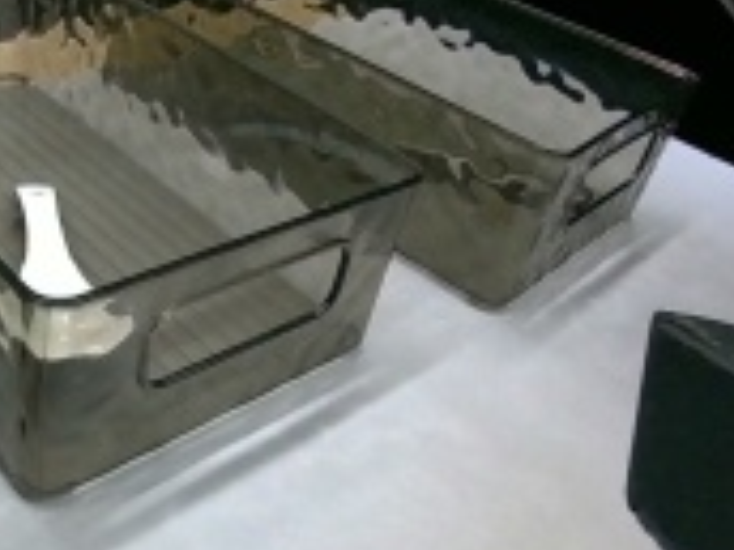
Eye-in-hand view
- From this vantage point, how far off is the spot at pixel (130, 202)? Measure in mm. Number only.
= 400
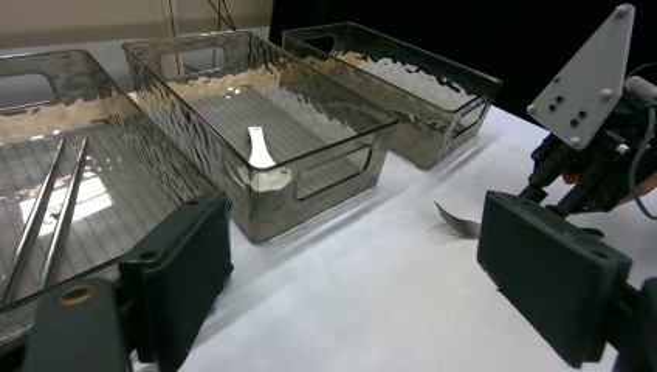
- From this vantage point, how far off is the spot at pixel (211, 55)? Measure in mm. Number only.
= 418
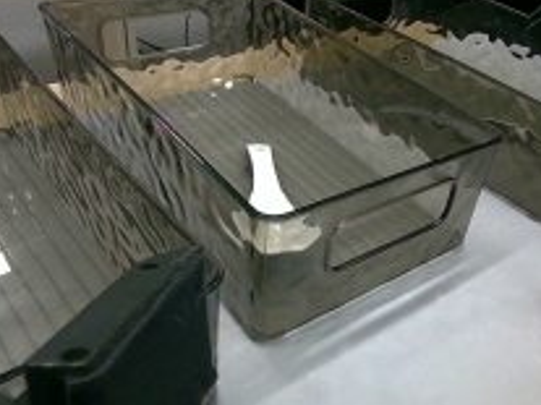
- From this vantage point, how far off is the spot at pixel (210, 30)? Measure in mm. Number only.
= 459
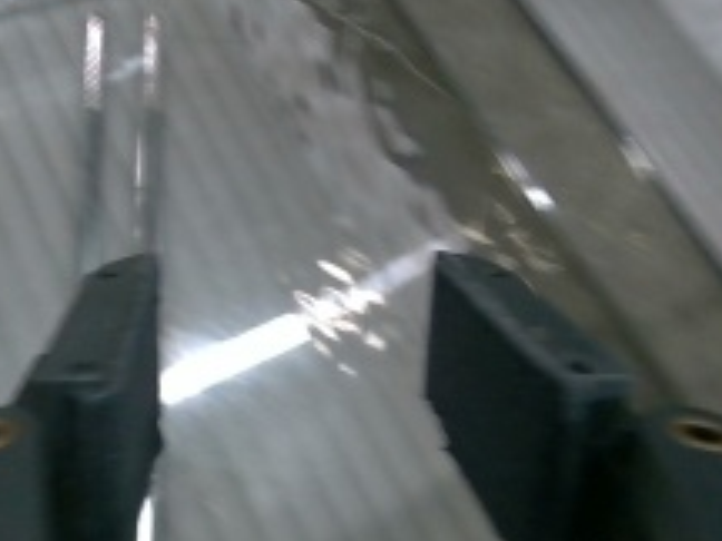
- From this vantage point, how far off is the spot at pixel (529, 499)? Measure in mm. Number only.
= 79
